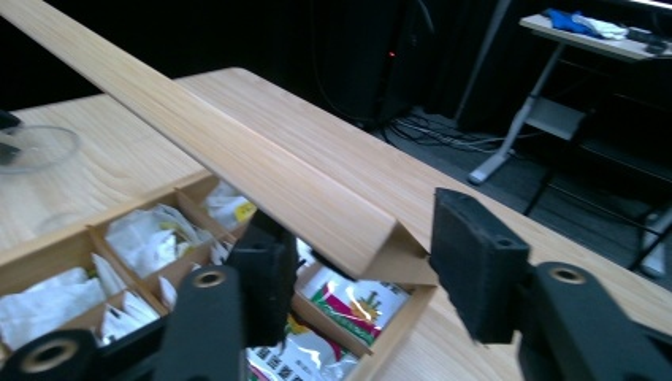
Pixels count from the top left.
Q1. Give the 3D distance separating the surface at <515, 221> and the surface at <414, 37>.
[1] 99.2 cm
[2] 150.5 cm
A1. 2

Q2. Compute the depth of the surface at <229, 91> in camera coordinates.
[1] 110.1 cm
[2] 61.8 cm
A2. 2

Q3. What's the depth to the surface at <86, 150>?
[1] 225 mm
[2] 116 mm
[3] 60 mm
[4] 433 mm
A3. 4

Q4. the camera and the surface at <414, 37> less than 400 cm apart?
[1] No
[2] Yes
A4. 2

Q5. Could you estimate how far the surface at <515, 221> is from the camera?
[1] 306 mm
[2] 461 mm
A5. 2

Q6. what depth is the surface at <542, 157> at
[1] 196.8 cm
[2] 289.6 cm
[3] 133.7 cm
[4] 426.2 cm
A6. 1

